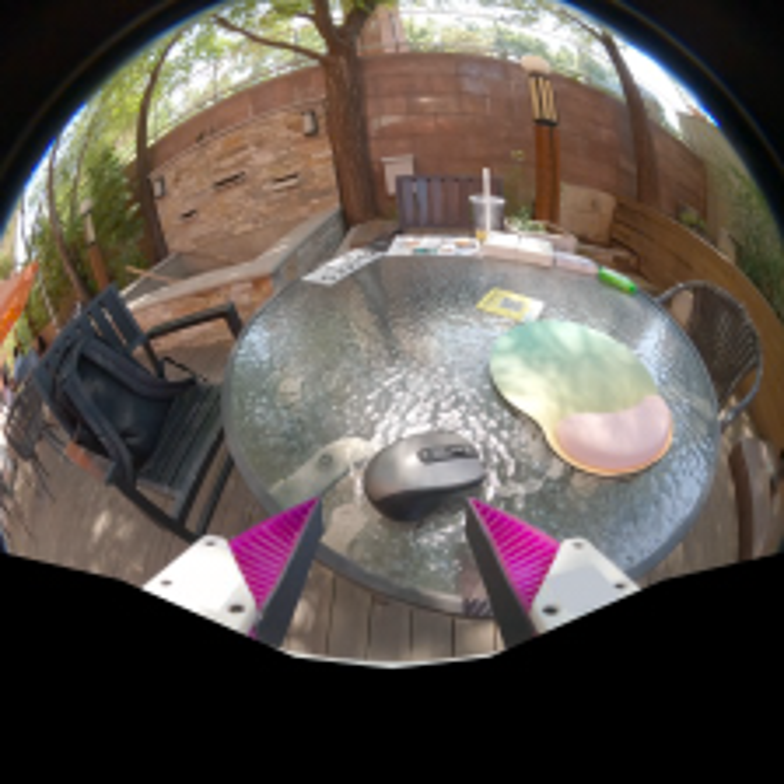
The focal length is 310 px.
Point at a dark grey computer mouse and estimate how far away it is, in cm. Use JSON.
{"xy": [411, 477], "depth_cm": 20.7}
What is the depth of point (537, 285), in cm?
47.8
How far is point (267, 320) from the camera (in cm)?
46.4
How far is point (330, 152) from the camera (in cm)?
240.7
